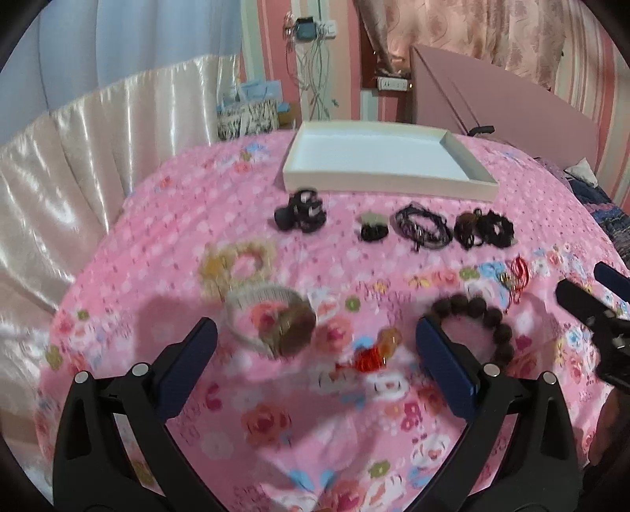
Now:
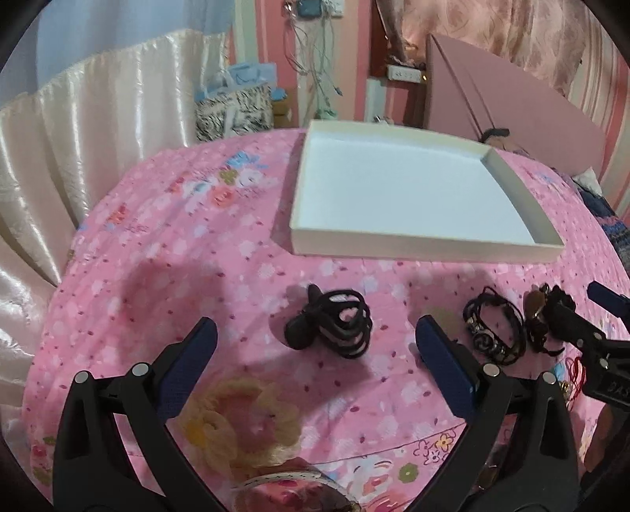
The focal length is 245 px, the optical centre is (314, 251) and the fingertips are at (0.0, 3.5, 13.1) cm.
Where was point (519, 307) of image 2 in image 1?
[450, 220]
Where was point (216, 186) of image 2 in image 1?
[237, 162]
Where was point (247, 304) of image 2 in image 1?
[255, 214]
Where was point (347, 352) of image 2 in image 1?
[310, 226]
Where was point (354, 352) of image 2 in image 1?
[316, 226]
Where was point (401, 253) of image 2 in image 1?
[353, 186]
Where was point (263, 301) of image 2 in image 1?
[265, 212]
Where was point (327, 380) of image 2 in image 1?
[298, 244]
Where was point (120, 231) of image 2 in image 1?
[167, 190]
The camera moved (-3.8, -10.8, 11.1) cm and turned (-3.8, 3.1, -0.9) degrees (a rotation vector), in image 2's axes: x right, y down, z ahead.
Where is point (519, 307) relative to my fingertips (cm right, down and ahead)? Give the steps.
Same point in image 1: (450, 220)
Lens distortion: too large to triangulate
Depth by eye ≈ 16.8 cm
Right of the camera ≈ 19.8 cm
Down from the camera ≈ 5.5 cm
From the fingertips = (right, down, depth) - fingertips = (19.8, 5.5, 16.8) - (0.0, 3.5, 13.1) = (19.8, 2.0, 3.7) cm
Would closing now pinch that exact spot? no
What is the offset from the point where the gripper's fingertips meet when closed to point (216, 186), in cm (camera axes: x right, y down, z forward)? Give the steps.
Same point in image 1: (237, 162)
Lens distortion: too large to triangulate
Depth by eye ≈ 25.6 cm
Right of the camera ≈ -11.2 cm
Down from the camera ≈ -7.3 cm
From the fingertips = (right, down, depth) - fingertips = (-11.2, -7.3, 25.6) - (0.0, 3.5, 13.1) = (-11.2, -10.8, 12.5) cm
Would closing now pinch that exact spot? no
